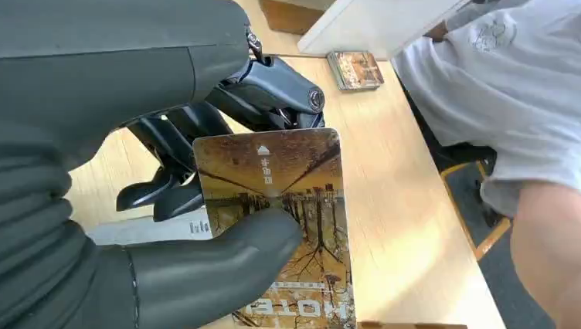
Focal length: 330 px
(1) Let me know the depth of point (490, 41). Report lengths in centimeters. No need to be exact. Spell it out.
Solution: Forty-eight centimetres.
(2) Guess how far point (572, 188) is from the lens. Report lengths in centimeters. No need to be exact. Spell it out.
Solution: Thirty-seven centimetres.
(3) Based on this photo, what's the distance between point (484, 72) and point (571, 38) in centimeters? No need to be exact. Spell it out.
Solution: Eleven centimetres.
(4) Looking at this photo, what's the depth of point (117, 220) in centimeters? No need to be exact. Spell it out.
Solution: Twenty-five centimetres.
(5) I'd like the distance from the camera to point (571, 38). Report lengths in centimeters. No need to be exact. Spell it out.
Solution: Forty-two centimetres.
